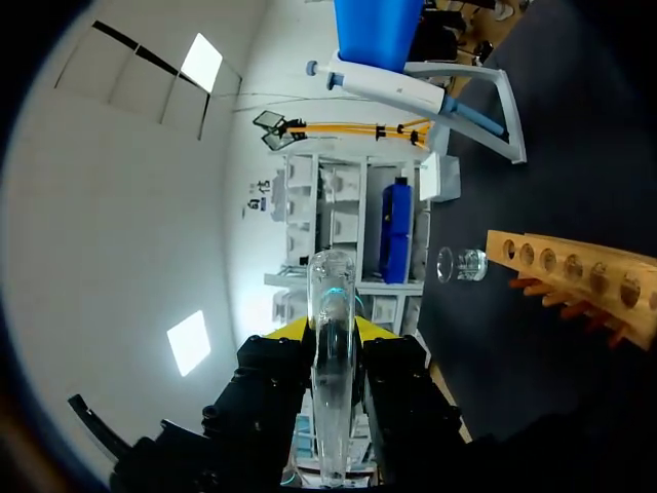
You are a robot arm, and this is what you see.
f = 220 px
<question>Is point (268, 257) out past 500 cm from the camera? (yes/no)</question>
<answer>No.</answer>
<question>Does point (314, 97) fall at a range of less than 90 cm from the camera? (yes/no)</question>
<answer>No.</answer>
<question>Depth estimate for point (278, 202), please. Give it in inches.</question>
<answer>95 in.</answer>
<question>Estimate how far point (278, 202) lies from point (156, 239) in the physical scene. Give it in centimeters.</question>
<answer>141 cm.</answer>
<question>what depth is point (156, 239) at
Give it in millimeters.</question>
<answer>1434 mm.</answer>
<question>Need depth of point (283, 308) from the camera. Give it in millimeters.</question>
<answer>2081 mm.</answer>
